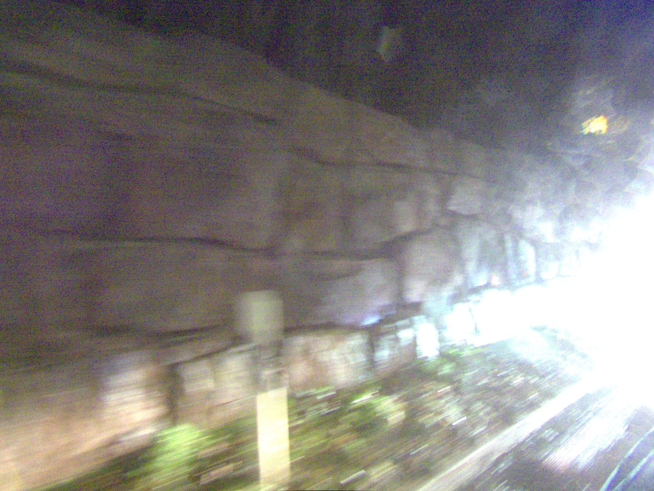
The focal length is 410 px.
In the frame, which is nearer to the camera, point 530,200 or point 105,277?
point 105,277

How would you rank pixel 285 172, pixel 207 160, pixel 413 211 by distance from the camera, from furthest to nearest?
1. pixel 413 211
2. pixel 285 172
3. pixel 207 160

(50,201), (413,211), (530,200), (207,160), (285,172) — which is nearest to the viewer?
(50,201)

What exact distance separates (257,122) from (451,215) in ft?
8.78

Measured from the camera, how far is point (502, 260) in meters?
5.34

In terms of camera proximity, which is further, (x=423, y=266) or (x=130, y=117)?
(x=423, y=266)

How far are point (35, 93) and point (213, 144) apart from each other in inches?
36.9

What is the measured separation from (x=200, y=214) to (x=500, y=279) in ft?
13.1

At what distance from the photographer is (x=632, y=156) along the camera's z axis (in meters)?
23.3

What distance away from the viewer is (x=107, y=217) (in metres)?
2.33

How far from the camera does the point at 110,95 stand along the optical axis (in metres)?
2.26

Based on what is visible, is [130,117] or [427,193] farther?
[427,193]

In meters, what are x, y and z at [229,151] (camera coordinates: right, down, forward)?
(-0.64, -0.59, 2.66)

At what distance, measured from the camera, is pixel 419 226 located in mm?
4119

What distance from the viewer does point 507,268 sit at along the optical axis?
536 cm

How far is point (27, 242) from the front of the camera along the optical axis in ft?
6.39

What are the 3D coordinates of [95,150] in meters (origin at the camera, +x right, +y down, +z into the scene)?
(-1.26, -0.50, 2.19)

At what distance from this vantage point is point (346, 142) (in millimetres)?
3420

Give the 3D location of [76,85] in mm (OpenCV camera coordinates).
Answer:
(-1359, -833, 2186)

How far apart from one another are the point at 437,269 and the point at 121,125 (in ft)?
10.3

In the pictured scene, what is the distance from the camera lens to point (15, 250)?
75.2 inches

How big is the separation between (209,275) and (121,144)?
2.92 ft

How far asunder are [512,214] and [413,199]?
2.16 metres
